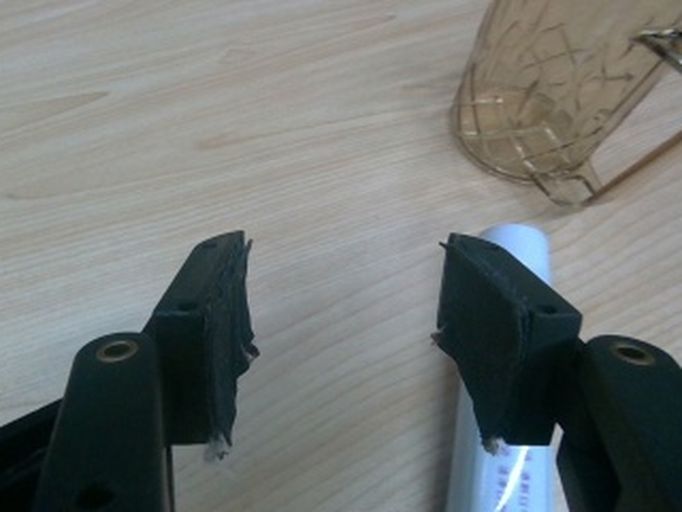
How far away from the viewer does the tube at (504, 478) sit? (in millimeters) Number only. 145
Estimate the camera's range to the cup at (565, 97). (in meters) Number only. 0.188
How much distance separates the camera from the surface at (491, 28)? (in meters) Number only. 0.196
